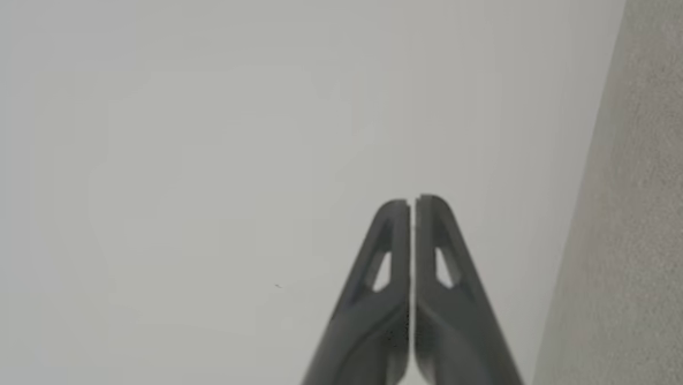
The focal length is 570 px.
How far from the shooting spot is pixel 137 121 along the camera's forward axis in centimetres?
57.2

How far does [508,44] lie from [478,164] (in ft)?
0.428

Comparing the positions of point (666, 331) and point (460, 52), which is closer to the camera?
point (666, 331)

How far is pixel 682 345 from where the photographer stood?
0.271 m

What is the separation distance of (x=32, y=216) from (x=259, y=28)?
31.7 cm

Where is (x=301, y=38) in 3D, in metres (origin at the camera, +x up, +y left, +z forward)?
(0.144, 0.039, 0.524)

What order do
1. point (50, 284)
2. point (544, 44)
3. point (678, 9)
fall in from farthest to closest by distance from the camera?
point (50, 284)
point (544, 44)
point (678, 9)

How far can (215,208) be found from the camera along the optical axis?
61.7 centimetres

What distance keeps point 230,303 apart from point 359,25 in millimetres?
351

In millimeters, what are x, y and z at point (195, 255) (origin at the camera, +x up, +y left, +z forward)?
(-67, 157, 646)

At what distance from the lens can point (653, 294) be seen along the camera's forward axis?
304mm

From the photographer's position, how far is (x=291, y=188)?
604 mm

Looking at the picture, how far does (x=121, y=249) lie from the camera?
0.643 metres

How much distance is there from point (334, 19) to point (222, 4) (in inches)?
4.03

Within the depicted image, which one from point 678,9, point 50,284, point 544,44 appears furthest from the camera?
point 50,284

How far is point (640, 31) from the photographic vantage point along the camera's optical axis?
0.325 meters

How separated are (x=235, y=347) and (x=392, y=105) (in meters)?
0.351

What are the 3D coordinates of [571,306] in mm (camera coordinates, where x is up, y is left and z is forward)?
(-95, -190, 467)

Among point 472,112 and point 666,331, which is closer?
point 666,331

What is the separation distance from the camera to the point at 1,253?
2.123 ft

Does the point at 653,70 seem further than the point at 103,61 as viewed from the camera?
No

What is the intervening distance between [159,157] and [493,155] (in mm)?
340

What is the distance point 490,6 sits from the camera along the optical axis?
0.499m
